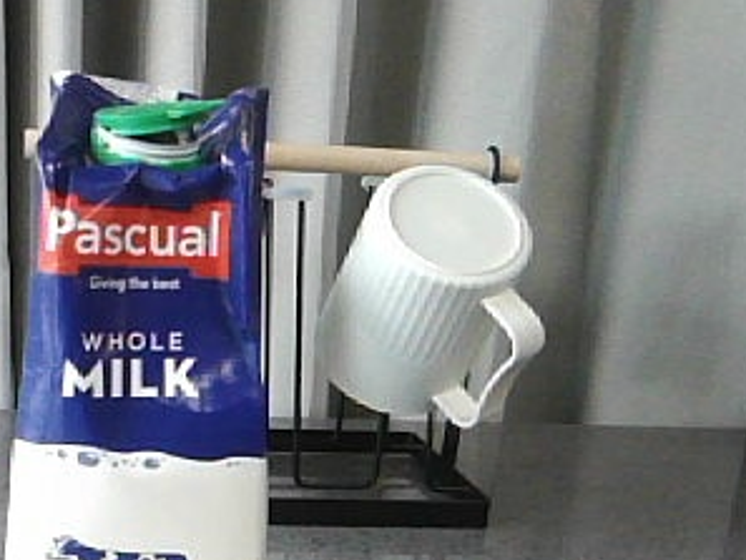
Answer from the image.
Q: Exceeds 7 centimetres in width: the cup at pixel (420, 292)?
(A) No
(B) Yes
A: (B)
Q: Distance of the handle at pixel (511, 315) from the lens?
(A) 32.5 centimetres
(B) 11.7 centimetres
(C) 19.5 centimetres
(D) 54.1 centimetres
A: (D)
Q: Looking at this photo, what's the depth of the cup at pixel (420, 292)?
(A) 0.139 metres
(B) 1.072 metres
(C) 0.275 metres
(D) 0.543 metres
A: (D)
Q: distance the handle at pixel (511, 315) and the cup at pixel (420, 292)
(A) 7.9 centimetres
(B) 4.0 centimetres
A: (B)
